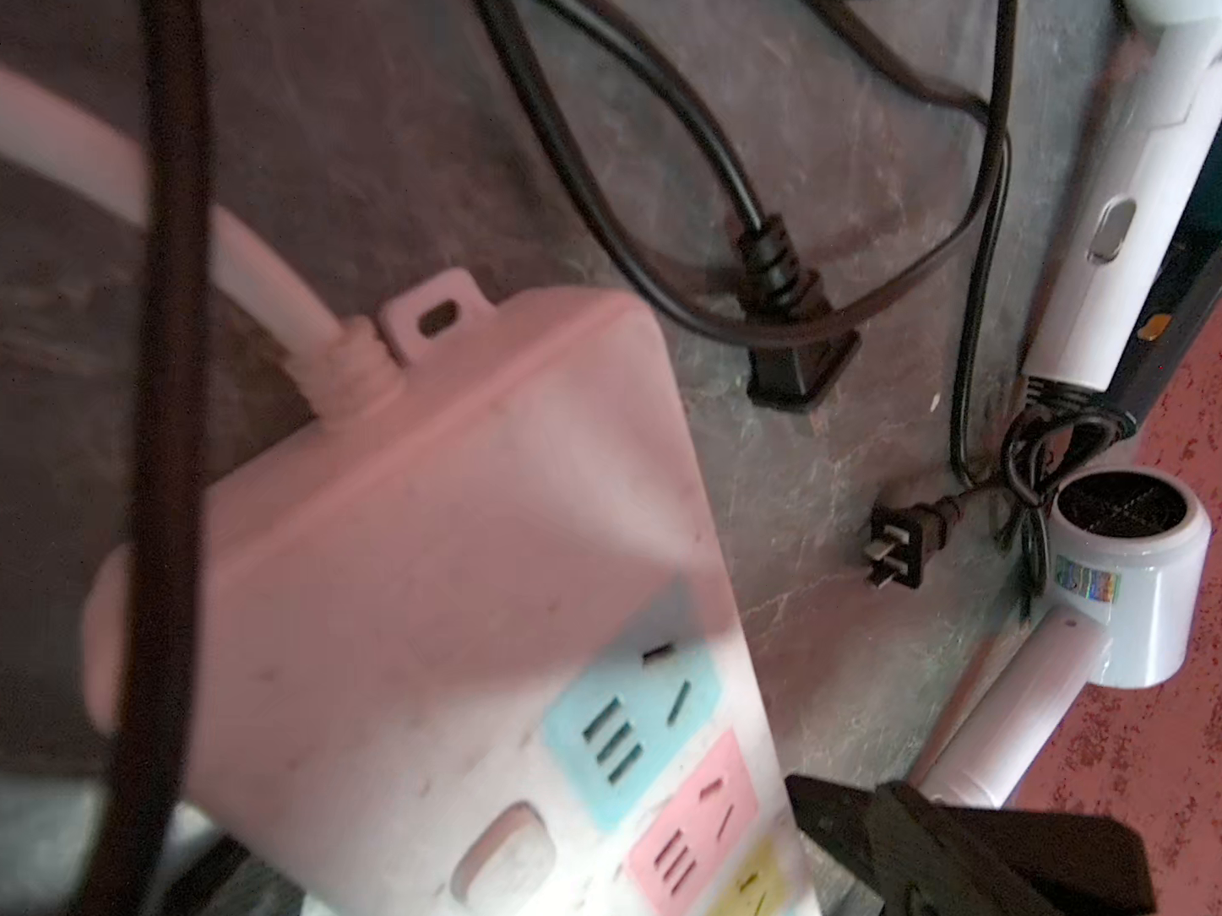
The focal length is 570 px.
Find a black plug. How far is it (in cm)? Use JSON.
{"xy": [909, 532], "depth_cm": 20.0}
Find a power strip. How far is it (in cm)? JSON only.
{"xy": [481, 736], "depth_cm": 7.8}
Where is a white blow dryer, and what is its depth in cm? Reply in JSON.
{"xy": [1213, 29], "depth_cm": 21.6}
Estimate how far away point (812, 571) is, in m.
0.190
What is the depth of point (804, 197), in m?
0.145
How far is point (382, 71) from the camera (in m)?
0.080
